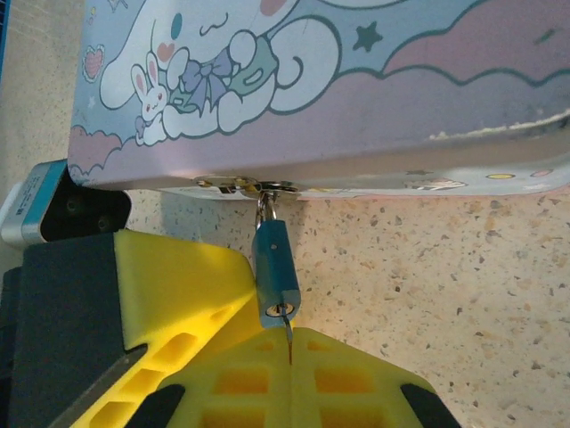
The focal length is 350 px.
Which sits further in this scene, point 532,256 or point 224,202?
point 224,202

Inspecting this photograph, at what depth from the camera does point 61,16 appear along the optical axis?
1.288 ft

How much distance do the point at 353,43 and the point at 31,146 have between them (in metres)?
0.477

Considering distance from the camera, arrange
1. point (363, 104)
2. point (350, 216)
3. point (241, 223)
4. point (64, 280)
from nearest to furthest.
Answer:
1. point (363, 104)
2. point (64, 280)
3. point (350, 216)
4. point (241, 223)

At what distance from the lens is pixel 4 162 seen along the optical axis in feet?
1.576

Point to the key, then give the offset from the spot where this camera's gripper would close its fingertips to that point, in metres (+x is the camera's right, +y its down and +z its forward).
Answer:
(288, 338), offset (-0.001, -0.006, -0.010)

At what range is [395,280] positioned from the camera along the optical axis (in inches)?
5.21

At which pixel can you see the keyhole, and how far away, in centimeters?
[283,310], 9.8 centimeters

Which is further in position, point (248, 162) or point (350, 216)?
point (350, 216)

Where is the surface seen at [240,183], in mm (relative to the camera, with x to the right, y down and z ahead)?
(-14, -10, 103)

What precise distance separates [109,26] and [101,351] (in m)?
0.118

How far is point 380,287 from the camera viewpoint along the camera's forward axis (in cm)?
13.6

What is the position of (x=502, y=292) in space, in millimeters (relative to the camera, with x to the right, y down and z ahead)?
(69, 24, 111)

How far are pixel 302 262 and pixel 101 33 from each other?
0.125 metres

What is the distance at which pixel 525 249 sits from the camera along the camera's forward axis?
10.8 centimetres

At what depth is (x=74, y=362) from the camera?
0.080m

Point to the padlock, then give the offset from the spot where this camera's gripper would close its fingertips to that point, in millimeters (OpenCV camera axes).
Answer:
(276, 272), offset (-4, -19, 8)

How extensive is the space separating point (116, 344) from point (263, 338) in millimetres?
34

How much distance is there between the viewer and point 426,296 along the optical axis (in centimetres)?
12.5

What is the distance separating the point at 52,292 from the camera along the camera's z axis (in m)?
0.092
